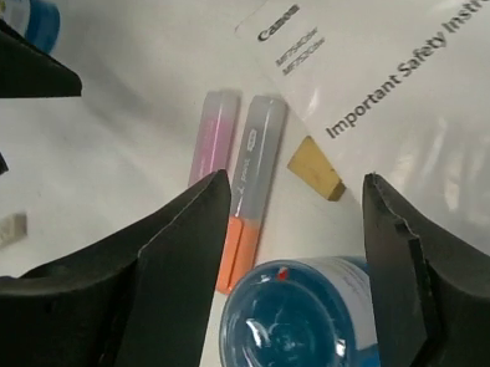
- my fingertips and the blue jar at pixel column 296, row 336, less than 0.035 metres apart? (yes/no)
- No
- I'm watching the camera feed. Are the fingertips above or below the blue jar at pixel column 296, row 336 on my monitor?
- Above
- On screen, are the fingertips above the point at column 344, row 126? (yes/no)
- No
